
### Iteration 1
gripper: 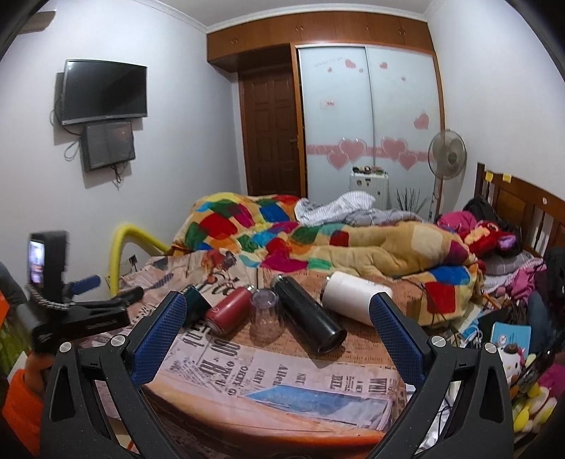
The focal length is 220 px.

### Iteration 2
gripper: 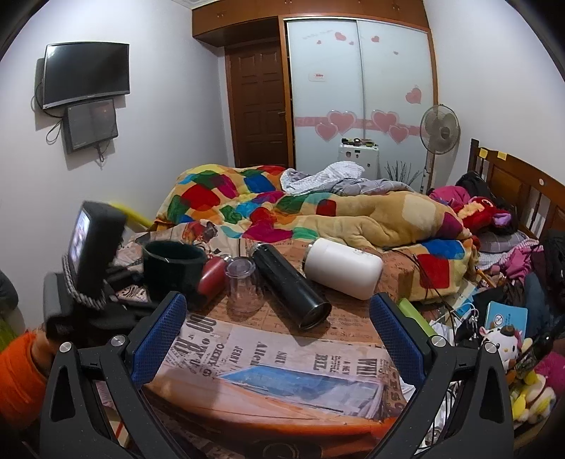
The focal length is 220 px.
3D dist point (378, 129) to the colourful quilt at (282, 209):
62.6 inches
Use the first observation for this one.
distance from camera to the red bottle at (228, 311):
15.8 inches
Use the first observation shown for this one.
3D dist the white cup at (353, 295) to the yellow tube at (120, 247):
56.5 inches
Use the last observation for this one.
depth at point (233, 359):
11.7 inches
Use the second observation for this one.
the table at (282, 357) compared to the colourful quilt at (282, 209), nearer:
the table
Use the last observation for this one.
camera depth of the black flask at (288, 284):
13.7 inches
